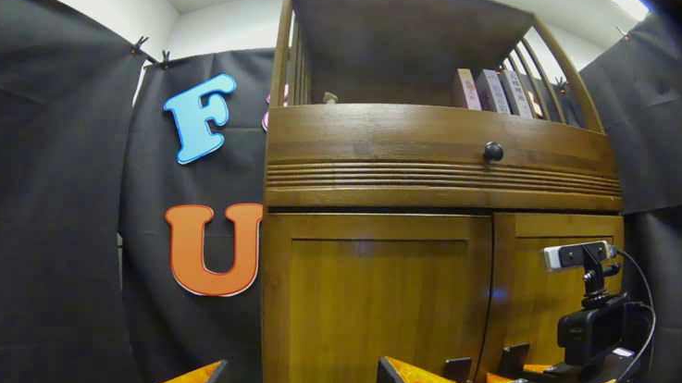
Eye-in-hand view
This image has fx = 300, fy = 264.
> In this photo, does the whole shoe cabinet at (440, 266) lie less than 0.62 m from the point the shot was taken from?
Yep
> Distance from camera to the surface at (123, 81): does it exceed 0.32 m?
Yep
> Estimate the camera's range to the surface at (465, 267). [m]
0.314
> From this vantage point, how far off is the surface at (255, 284)? [m]
0.730
> Checking: how far is the surface at (151, 377) from my camera right now? [m]
0.626
